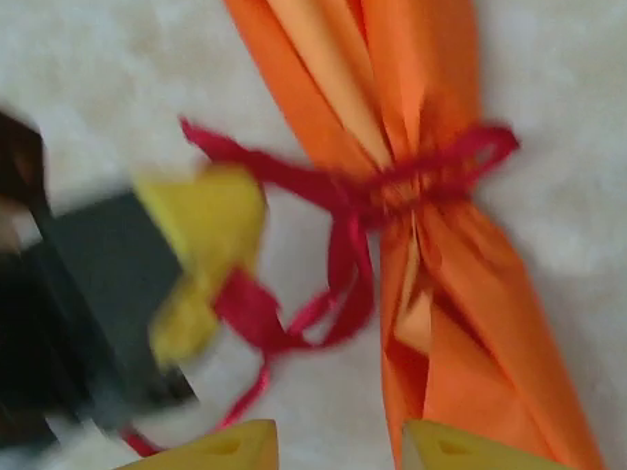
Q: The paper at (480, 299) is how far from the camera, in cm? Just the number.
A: 24.4
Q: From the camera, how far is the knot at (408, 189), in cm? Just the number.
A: 27.3
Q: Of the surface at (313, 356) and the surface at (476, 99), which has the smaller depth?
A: surface at (476, 99)
